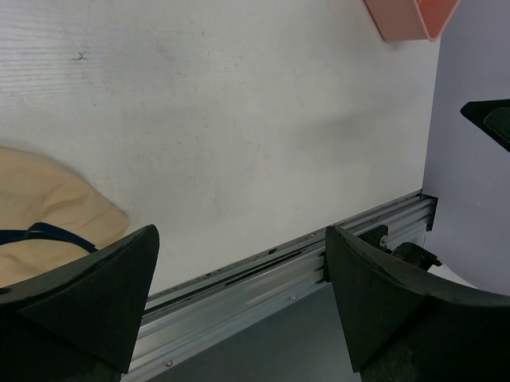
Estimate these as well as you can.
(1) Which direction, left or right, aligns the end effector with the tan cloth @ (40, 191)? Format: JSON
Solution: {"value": "left"}
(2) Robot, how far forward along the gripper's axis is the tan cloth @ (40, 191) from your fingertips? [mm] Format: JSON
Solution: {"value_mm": 100}
